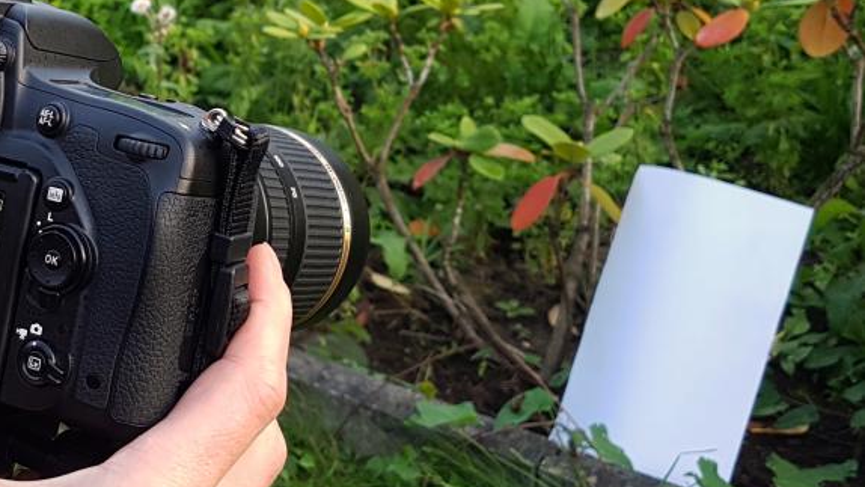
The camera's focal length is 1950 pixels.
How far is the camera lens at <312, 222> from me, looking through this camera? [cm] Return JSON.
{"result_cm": 69.9}
